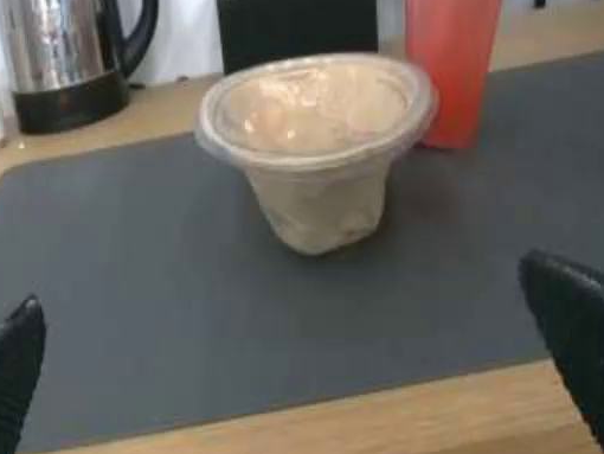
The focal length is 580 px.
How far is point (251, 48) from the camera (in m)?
0.73
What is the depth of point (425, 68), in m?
0.45
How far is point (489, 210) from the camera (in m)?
0.37
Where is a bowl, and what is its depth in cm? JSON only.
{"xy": [315, 128], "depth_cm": 44.4}
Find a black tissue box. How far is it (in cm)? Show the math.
Position in the image: (312, 12)
Endpoints: (219, 25), (375, 2)
Apparent size = sqrt((375 - 219)^2 + (25 - 2)^2) = 158 px
Real size ≈ 19.7 cm
Depth = focal length * real size / apparent size = 580 * 19.7 / 158 = 72.3 cm
